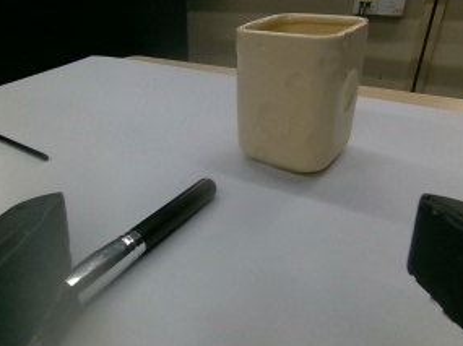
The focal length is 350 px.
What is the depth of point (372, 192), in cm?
26.0
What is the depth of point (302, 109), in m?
0.25
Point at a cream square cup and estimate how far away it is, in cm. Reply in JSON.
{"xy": [301, 49], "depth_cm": 23.1}
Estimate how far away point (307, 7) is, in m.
1.38
